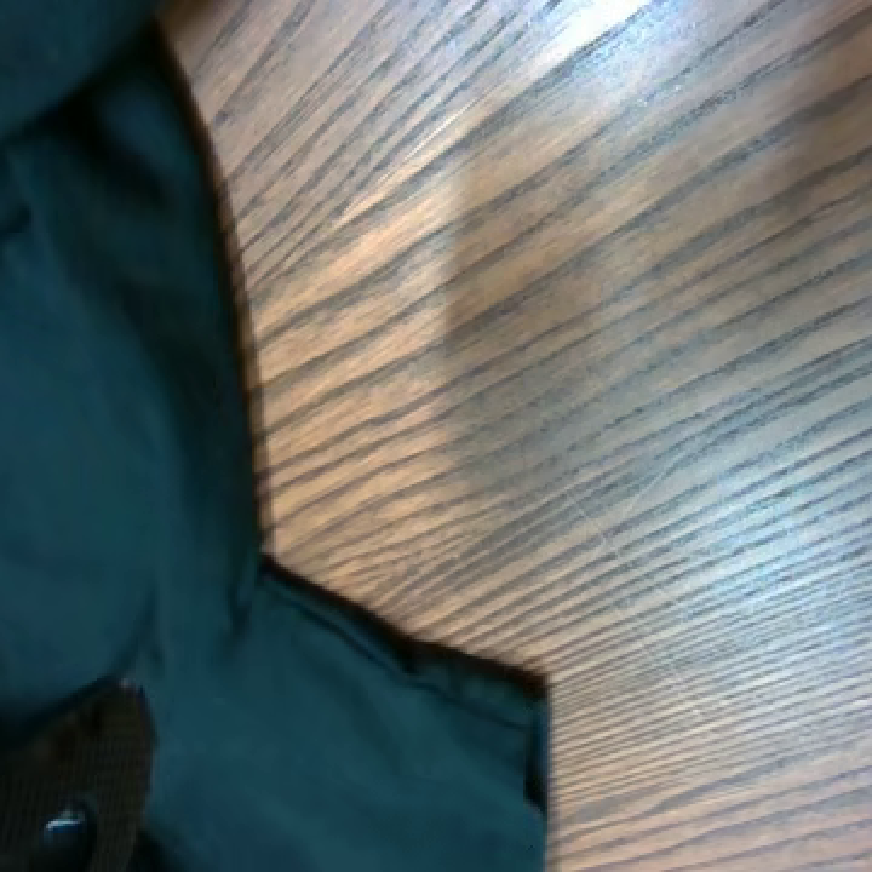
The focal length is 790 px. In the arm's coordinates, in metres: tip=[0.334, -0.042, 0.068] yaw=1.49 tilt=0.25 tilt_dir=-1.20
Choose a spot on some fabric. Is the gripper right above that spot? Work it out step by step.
Fabric: pixel (3, 536)
Going straight down, the gripper lands at: (604, 418)
Error right in the image ≈ -0.157 m
Error up in the image ≈ -0.054 m
Image right, in the arm's axes = (cos(yaw), sin(yaw)) = (cos(1.49), sin(1.49)) = (0.081, 0.997)
Image up, in the arm's axes = (-sin(yaw), cos(yaw)) = (-0.997, 0.081)
Move = error right × image right + error up × image up = -0.157 × (0.081, 0.997) + (-0.054) × (-0.997, 0.081) = (0.041, -0.161) m
Goal = tip + move = (0.334, -0.042) + (0.041, -0.161) = (0.375, -0.203) m
Distance to move = √(0.041² + (-0.161)²) = 0.166 m
Lined up (within 0.02 m)? 0.166 ≥ 0.02, so no
